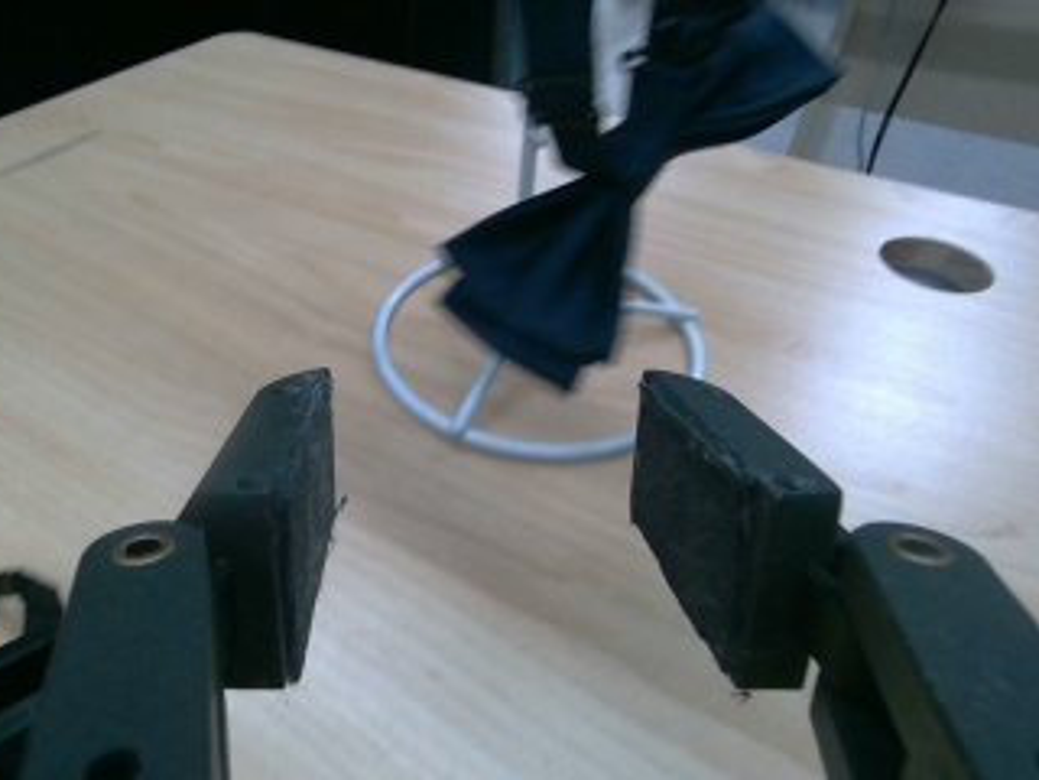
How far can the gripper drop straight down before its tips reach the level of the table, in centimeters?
about 11.1 cm
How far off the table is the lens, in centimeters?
about 19.3 cm
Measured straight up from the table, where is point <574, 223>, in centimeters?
about 9.9 cm
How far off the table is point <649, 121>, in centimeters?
about 11.8 cm
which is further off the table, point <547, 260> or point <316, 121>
point <547, 260>
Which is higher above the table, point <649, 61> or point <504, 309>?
point <649, 61>
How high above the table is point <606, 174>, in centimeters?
about 11.1 cm
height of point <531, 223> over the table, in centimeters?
about 9.7 cm
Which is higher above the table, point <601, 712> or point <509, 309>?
point <509, 309>
